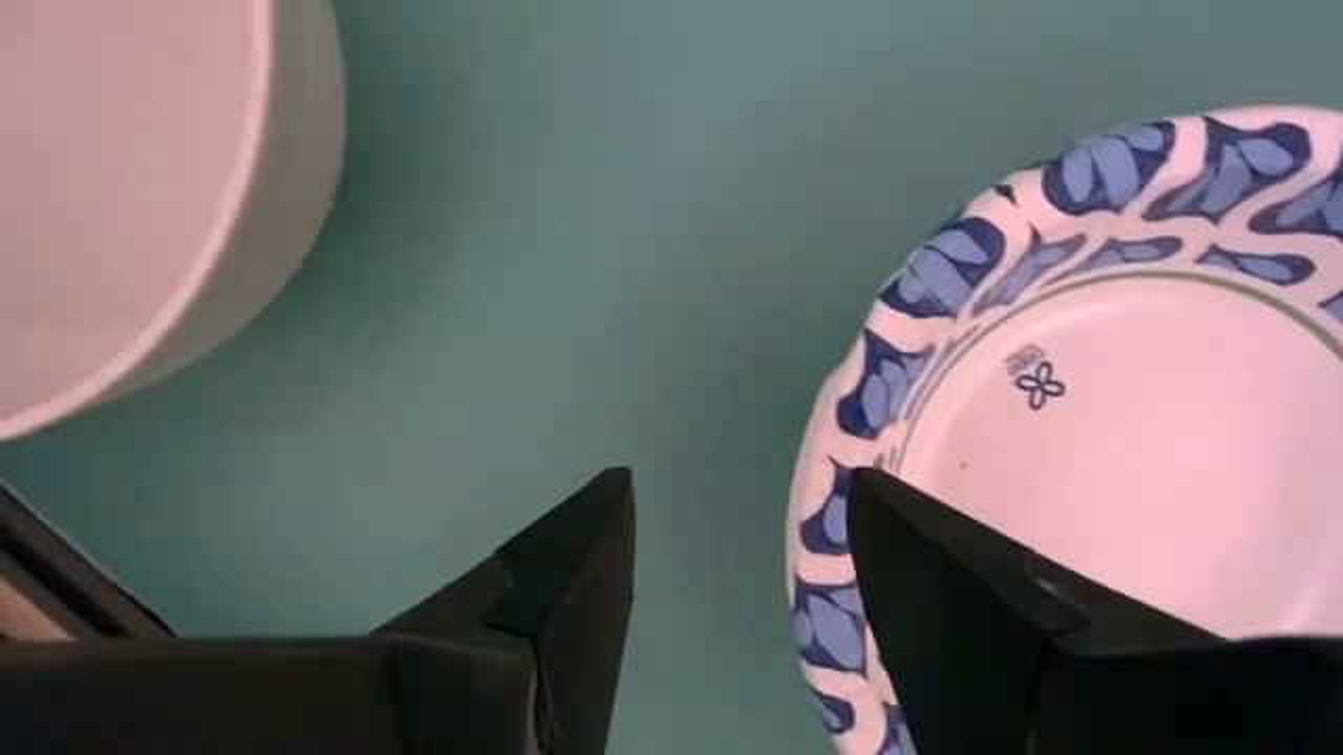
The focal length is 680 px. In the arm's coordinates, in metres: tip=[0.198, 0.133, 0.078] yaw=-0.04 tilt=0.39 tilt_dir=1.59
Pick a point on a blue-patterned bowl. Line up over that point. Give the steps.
Blue-patterned bowl: at (1197, 198)
Going straight down, the gripper lands at: (721, 465)
Error right in the picture ≈ 0.102 m
Error up in the picture ≈ 0.060 m
Picture right, in the arm's axes = (cos(yaw), sin(yaw)) = (cos(-0.04), sin(-0.04)) = (0.999, -0.040)
Picture up, in the arm's axes = (-sin(yaw), cos(yaw)) = (0.040, 0.999)
Move = error right · picture right + error up · picture up = 0.102 · (0.999, -0.040) + 0.060 · (0.040, 0.999) = (0.104, 0.056) m
Goal = tip + move = (0.198, 0.133) + (0.104, 0.056) = (0.302, 0.189) m
Length of the move = √(0.104² + 0.056²) = 0.118 m
Lined up already (within 0.02 m)? 0.118 ≥ 0.02, so no
